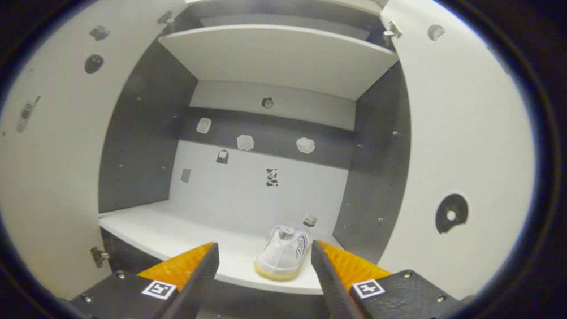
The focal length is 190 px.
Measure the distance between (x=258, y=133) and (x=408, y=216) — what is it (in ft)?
1.326

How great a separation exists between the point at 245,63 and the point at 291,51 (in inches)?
4.99

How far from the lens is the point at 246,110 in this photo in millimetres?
478

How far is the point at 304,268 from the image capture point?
245 millimetres

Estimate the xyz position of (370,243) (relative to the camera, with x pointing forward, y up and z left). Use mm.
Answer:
(235, -147, -143)

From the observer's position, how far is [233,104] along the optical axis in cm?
47.9

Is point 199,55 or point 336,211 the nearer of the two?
point 199,55

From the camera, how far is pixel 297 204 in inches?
17.93

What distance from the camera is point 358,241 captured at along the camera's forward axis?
286 millimetres

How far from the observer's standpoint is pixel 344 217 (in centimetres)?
40.0

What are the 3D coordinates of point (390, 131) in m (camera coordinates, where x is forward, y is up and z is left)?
(0.268, 0.056, -0.183)

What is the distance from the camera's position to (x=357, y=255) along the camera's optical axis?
26.1 centimetres

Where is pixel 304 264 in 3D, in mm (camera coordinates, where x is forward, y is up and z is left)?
(261, -202, -41)

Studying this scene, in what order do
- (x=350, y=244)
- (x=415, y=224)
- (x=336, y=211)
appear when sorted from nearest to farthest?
(x=415, y=224)
(x=350, y=244)
(x=336, y=211)

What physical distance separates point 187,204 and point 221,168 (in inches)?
6.49

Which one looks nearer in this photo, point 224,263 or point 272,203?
point 224,263

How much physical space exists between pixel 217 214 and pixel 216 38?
1.629ft

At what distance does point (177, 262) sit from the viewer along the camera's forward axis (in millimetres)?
90

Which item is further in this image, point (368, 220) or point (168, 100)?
point (168, 100)

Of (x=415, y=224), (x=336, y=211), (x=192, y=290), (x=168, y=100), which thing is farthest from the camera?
(x=336, y=211)

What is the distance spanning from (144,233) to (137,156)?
0.629 feet

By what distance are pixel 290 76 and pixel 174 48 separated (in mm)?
303

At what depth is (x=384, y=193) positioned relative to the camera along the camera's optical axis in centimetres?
24.9
